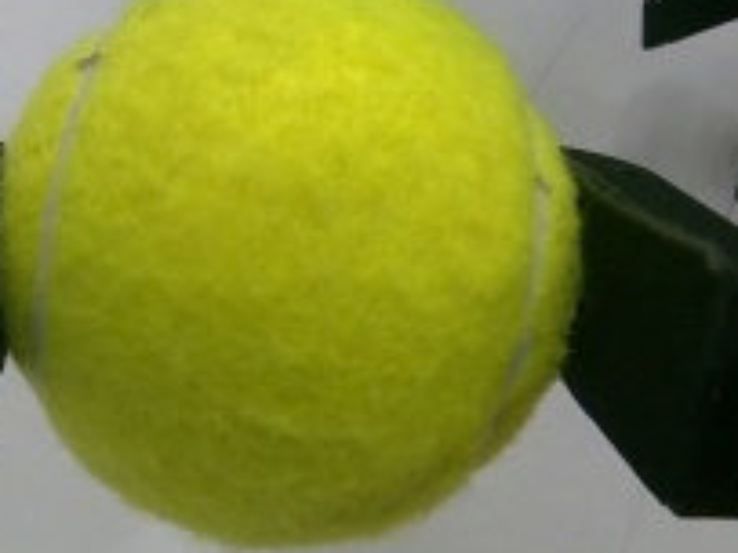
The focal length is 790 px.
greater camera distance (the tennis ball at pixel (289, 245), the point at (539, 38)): The point at (539, 38).
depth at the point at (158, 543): 21 centimeters.
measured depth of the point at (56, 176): 6 centimeters.
